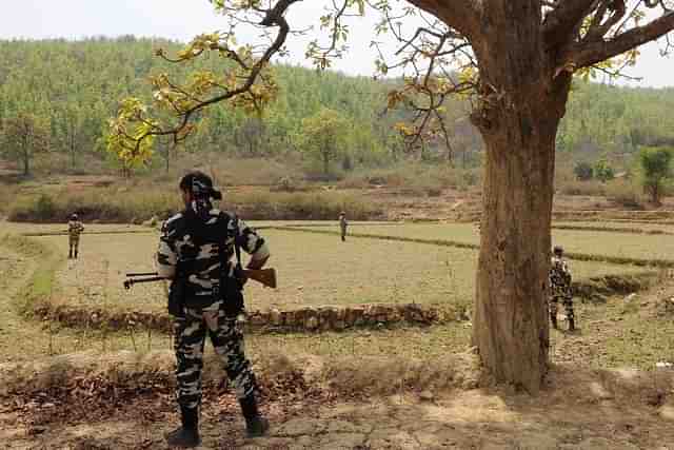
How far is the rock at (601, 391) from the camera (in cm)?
516.0
